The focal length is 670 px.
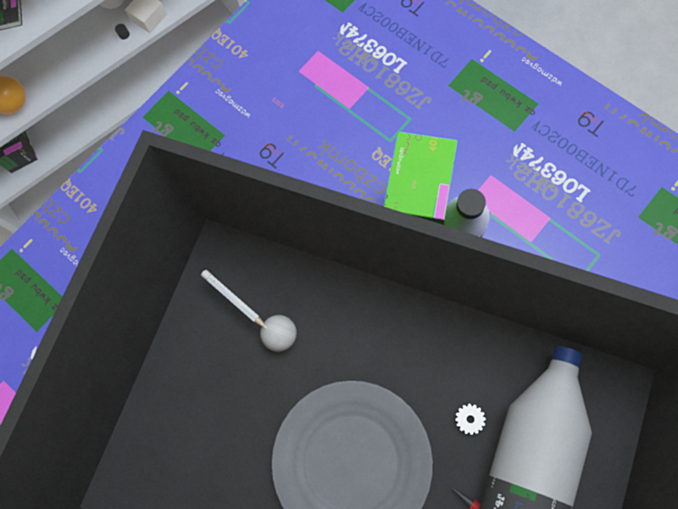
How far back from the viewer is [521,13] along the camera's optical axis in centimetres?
195.8

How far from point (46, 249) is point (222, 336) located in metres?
0.268

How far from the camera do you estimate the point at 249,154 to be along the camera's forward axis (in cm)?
89.2

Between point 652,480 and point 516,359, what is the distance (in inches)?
7.39

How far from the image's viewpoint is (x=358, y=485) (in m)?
0.755

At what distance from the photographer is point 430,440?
2.517 ft

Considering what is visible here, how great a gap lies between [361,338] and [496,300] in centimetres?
16.9

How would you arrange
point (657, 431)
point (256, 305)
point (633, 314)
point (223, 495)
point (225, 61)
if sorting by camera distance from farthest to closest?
point (225, 61) → point (256, 305) → point (223, 495) → point (657, 431) → point (633, 314)

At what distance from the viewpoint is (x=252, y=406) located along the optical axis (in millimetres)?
792

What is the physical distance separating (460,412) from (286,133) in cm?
42.4

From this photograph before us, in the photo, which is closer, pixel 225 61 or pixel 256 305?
pixel 256 305

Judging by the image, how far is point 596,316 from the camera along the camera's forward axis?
0.660m

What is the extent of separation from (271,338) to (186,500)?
0.683 feet

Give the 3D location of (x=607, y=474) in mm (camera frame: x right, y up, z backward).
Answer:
(299, -245, -744)

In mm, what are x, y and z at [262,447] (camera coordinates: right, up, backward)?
(-89, -225, -778)

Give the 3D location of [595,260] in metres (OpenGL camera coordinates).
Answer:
(0.314, -0.008, -0.818)

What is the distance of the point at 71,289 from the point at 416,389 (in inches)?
15.66

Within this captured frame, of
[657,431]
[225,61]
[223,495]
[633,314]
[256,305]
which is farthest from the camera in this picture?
[225,61]

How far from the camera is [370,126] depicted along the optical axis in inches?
35.09

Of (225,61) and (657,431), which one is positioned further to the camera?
(225,61)

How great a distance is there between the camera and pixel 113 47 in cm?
139.7

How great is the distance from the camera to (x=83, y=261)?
62.7 cm
